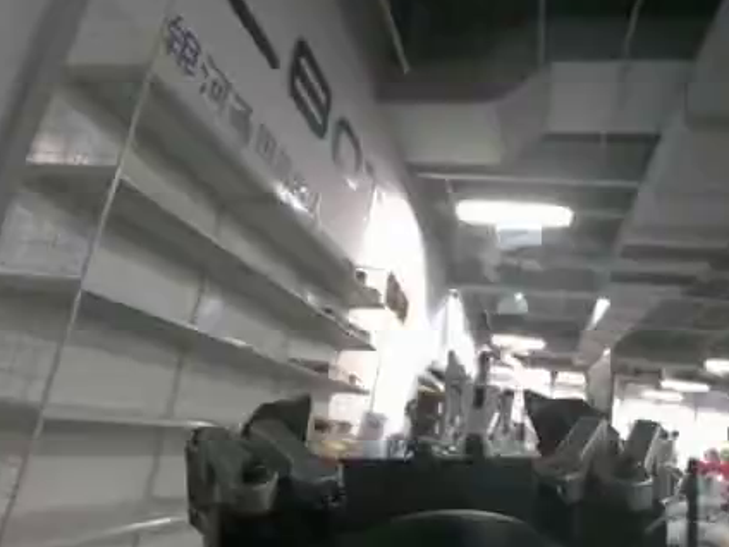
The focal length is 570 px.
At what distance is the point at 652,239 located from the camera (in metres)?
6.139

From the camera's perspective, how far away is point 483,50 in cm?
466.5

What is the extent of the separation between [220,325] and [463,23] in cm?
351.3

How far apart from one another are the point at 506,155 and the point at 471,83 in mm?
975

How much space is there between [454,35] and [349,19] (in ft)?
3.907

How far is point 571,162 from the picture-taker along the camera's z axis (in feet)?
18.174

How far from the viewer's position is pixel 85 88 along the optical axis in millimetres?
1695

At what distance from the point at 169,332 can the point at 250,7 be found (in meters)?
1.688

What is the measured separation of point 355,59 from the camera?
13.769ft

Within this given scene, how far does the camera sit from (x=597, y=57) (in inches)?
165.56

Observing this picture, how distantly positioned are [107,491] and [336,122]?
9.020 ft

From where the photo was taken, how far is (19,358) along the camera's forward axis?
1.602 meters

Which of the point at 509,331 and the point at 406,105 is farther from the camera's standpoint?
the point at 509,331

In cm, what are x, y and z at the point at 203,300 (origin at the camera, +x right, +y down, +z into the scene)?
(-71.7, 11.9, 259.8)

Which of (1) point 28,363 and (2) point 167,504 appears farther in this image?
(2) point 167,504

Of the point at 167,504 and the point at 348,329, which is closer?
the point at 167,504

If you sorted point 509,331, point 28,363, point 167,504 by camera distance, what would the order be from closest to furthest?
point 28,363 → point 167,504 → point 509,331

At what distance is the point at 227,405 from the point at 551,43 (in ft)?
11.858

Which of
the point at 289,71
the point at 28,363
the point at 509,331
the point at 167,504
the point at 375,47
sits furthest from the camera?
the point at 509,331

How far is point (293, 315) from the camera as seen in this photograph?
3.298 meters

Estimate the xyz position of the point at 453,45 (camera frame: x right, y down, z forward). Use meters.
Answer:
(0.756, -1.932, 4.789)

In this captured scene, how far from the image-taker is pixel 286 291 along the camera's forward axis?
2749mm

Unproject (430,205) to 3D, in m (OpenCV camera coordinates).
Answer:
(0.831, -0.842, 7.058)
